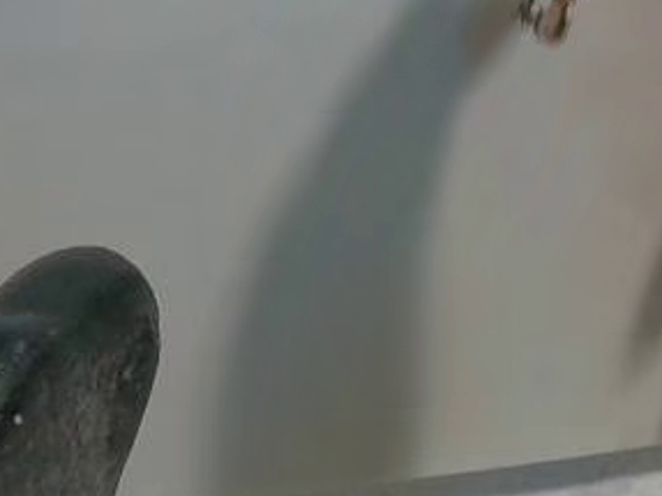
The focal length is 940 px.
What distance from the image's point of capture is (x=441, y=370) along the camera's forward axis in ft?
0.631

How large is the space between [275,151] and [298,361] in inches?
1.70

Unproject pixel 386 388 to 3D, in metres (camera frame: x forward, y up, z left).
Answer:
(0.190, -0.028, -0.012)

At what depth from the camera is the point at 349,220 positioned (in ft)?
0.560

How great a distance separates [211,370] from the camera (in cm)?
17.5

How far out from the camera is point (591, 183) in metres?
0.184

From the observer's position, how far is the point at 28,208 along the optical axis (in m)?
0.151

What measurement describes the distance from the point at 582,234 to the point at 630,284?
0.78 inches

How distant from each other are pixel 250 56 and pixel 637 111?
0.259 ft

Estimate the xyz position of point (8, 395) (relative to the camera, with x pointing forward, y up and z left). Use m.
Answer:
(0.069, -0.011, 0.023)

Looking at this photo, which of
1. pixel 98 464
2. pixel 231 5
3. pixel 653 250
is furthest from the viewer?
pixel 653 250

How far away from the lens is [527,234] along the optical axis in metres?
0.184

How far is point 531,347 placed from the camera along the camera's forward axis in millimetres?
197

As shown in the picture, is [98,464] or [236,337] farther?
[236,337]

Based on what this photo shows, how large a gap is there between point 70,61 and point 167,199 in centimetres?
2.8

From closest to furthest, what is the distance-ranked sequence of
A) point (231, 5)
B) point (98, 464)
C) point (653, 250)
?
1. point (98, 464)
2. point (231, 5)
3. point (653, 250)

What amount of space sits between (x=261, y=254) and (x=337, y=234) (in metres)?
0.014

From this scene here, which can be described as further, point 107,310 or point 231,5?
point 231,5

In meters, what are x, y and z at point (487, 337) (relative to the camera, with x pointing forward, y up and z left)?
(0.193, -0.019, -0.033)

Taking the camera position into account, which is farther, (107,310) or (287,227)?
(287,227)

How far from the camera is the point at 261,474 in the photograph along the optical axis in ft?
0.624

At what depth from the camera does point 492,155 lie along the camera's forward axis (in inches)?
6.86

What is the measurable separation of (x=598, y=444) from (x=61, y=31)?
0.493ft
